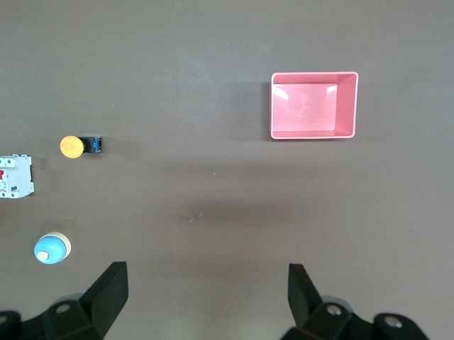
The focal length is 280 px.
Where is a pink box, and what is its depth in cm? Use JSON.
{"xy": [313, 106], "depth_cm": 52.8}
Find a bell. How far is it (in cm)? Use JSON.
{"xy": [51, 248], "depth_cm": 54.6}
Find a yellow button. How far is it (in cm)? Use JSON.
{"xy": [72, 146], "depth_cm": 46.7}
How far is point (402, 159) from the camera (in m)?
0.549
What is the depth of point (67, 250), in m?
0.572
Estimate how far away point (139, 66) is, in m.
0.516
